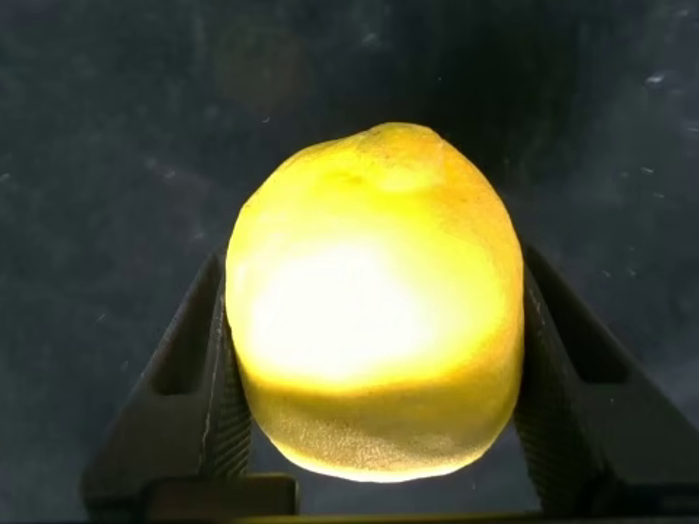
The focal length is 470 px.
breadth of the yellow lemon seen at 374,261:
55 mm
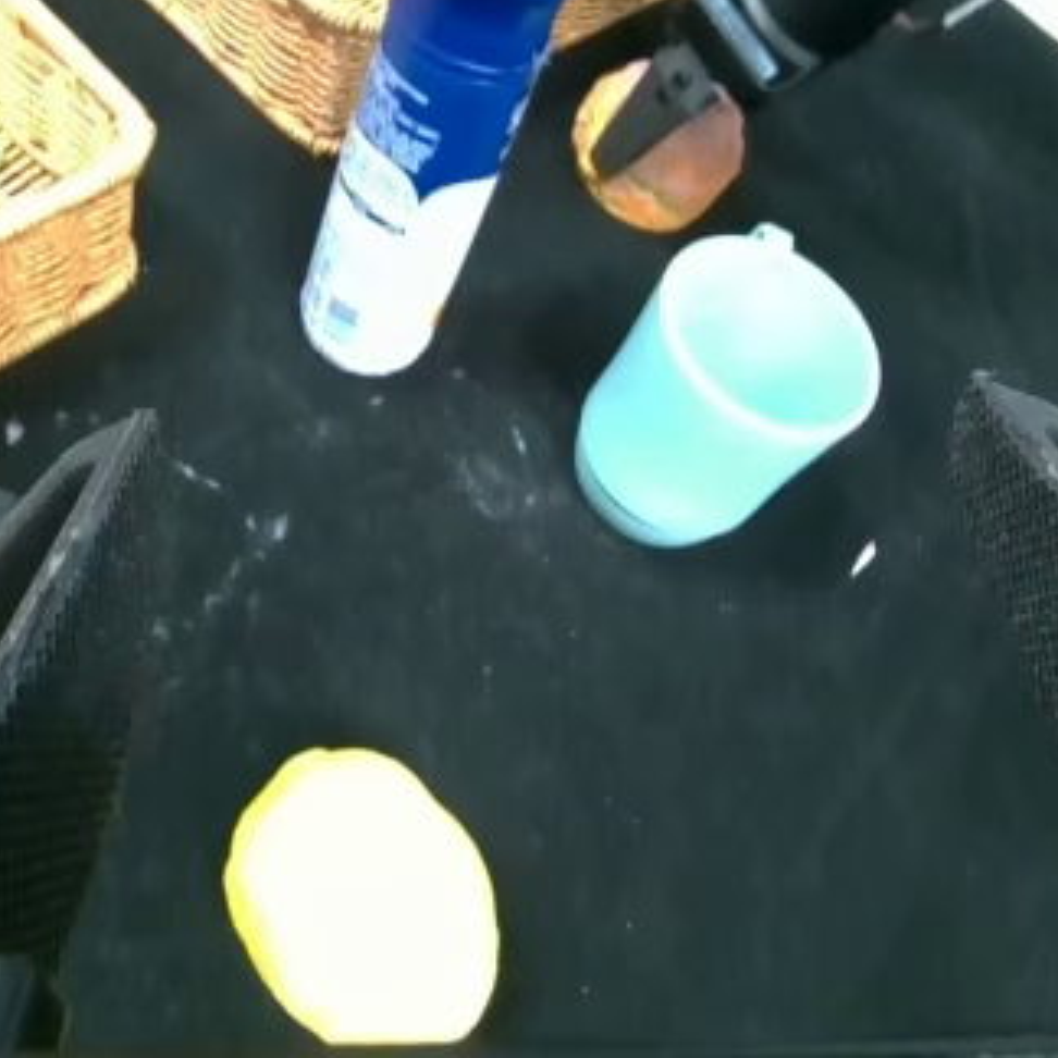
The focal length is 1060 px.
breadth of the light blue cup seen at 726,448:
69 mm
